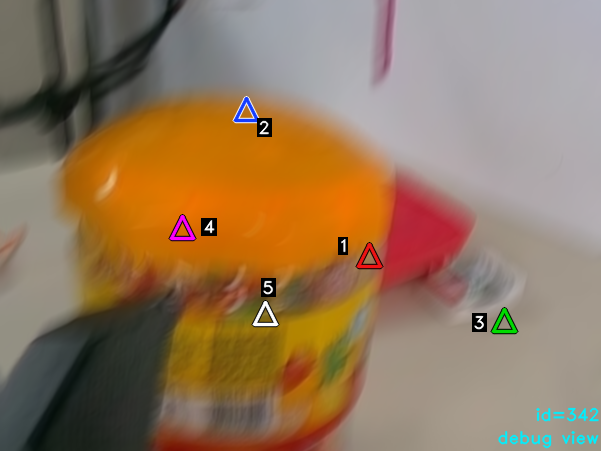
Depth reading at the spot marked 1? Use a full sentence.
Relative to the camera, the spot marked 1 sits at a depth of 27.9 cm.
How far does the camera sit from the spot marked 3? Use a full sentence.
The image puts the spot marked 3 at a depth of 55.4 cm.
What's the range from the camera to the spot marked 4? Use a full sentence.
The spot marked 4 has a depth from the camera of 24.4 cm.
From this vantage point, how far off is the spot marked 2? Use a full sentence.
The spot marked 2 has a depth from the camera of 29.5 cm.
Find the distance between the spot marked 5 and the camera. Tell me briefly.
The scene depth at the spot marked 5 is 26.0 cm.
